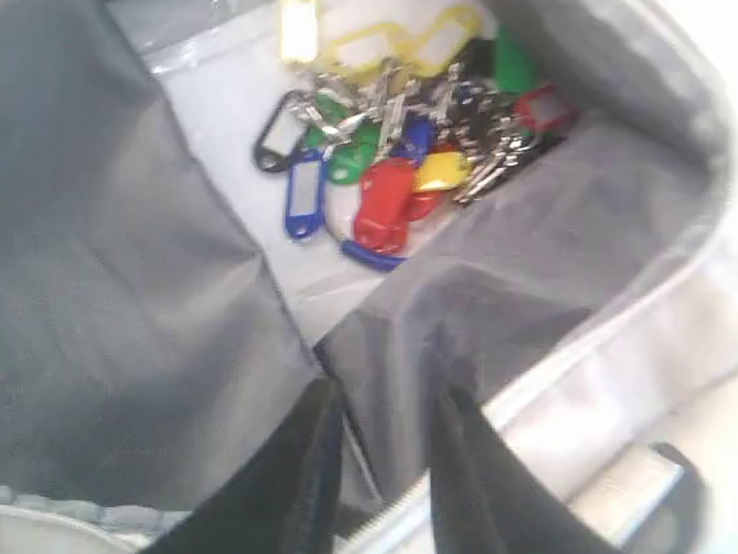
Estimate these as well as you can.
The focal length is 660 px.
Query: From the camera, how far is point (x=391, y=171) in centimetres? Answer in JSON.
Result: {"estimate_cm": 33.4}
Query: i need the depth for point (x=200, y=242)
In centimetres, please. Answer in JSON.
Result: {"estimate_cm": 32.6}
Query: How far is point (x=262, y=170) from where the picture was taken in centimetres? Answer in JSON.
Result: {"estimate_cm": 34.4}
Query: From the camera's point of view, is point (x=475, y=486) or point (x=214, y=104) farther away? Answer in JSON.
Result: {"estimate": "point (x=214, y=104)"}
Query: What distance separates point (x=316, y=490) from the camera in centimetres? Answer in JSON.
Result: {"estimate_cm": 8.6}
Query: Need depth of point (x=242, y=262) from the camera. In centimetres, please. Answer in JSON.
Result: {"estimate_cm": 32.7}
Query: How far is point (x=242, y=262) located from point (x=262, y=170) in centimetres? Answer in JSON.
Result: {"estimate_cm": 5.2}
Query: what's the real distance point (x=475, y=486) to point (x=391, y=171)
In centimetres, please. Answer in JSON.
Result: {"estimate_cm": 26.2}
